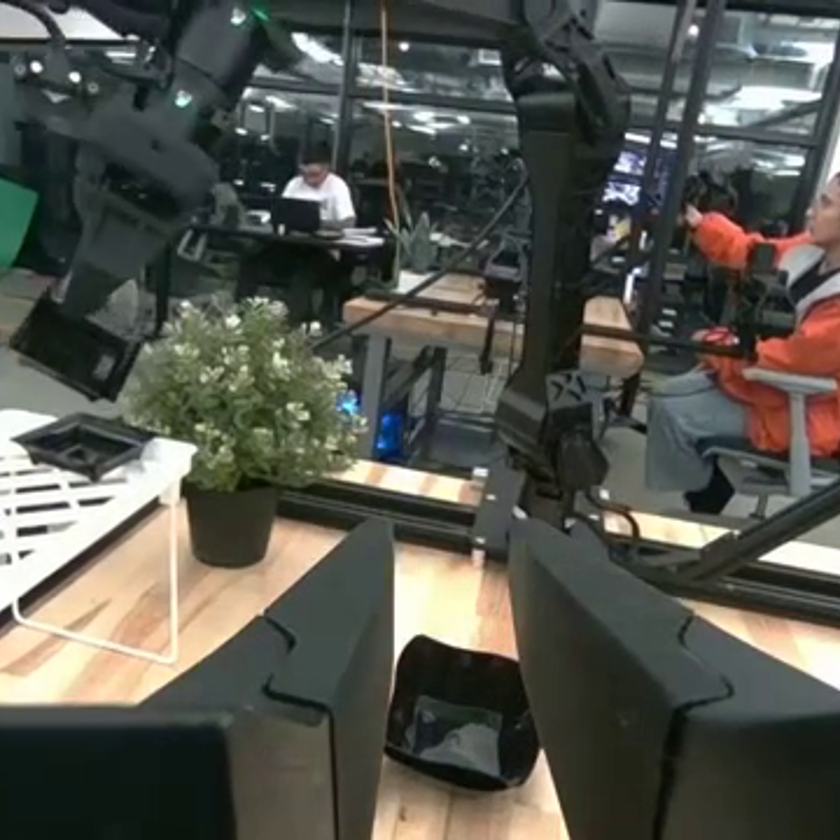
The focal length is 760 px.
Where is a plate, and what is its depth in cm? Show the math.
Position in the image: (458, 715)
Edge pixels: (449, 783), (481, 652)
Size in the image = sqrt((481 - 449)^2 + (783 - 652)^2) = 135 px
Actual size ≈ 7.7 cm
Depth = focal length * actual size / size in the image = 760 * 7.7 / 135 = 43.3 cm
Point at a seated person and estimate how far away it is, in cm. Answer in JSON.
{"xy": [803, 351], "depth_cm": 172.1}
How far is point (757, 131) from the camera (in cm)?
393.5
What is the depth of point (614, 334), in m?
1.764
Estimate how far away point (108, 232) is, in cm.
40.2
